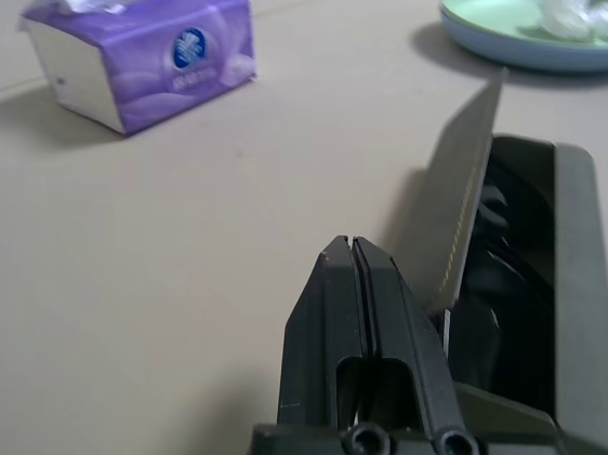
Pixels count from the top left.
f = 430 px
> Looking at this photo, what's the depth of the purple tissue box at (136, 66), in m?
It's about 0.253 meters away.
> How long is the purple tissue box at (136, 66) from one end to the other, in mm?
Roughly 143 millimeters at its longest.
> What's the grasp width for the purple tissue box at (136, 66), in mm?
About 76 millimeters across.
